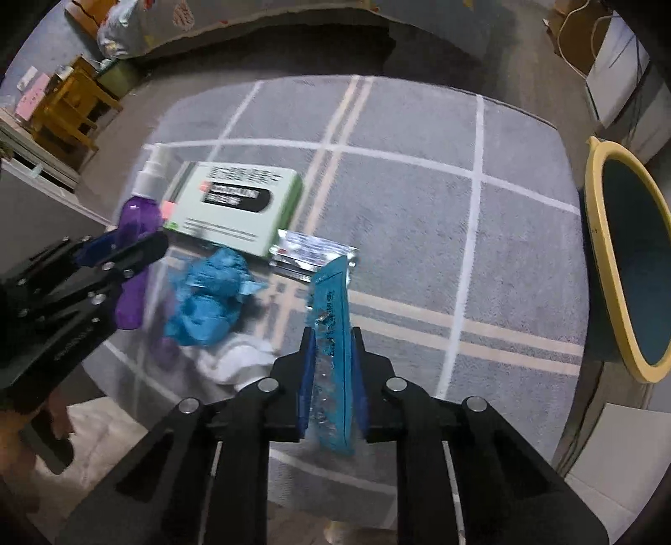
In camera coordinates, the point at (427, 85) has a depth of 20.1 cm.
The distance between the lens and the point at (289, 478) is 14.4 cm.
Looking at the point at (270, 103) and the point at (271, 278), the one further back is the point at (270, 103).
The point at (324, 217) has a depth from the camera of 18.8 cm.
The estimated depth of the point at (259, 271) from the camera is 18.6 cm.
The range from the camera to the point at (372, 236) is 17.8 cm.
